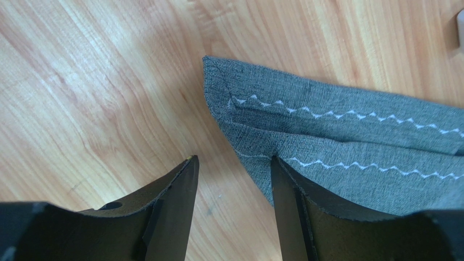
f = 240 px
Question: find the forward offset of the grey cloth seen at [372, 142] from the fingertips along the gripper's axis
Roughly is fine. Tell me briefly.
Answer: 31 millimeters in the pointing direction.

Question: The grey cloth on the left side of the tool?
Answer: Nope

